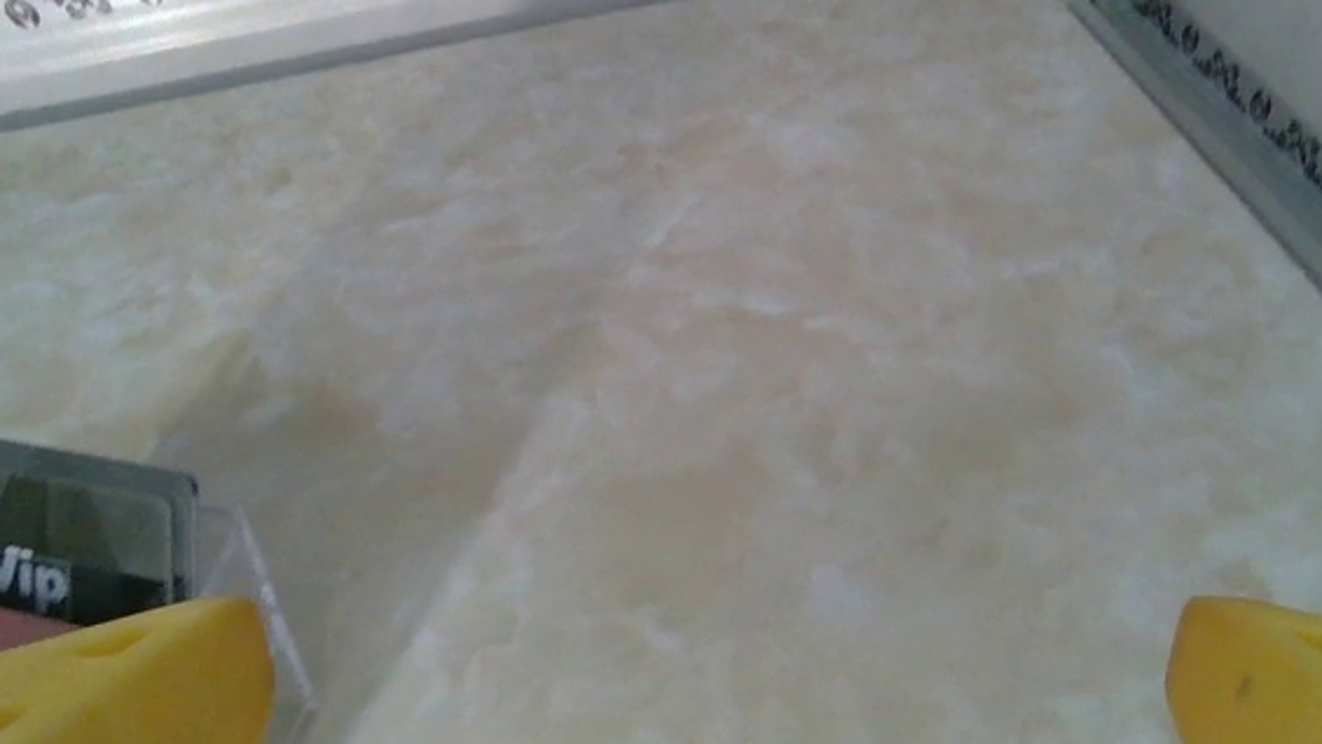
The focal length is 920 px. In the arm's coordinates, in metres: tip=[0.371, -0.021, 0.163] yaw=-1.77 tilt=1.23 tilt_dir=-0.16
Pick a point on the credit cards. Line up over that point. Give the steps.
Credit cards: at (66, 525)
Going straight down, the gripper lands: below the picture
Gap right in the picture ≈ -0.163 m
Gap up in the picture ≈ 0.072 m
Picture right, in the arm's axes = (cos(yaw), sin(yaw)) = (cos(-1.77), sin(-1.77)) = (-0.198, -0.980)
Picture up, in the arm's axes = (-sin(yaw), cos(yaw)) = (0.980, -0.198)
Move = gap right × picture right + gap up × picture up = -0.163 × (-0.198, -0.980) + 0.072 × (0.980, -0.198) = (0.103, 0.145) m
Goal = tip + move = (0.371, -0.021) + (0.103, 0.145) = (0.474, 0.124) m
Distance to move = √(0.103² + 0.145²) = 0.178 m
Already lined up (within 0.02 m)? 0.178 ≥ 0.02, so no
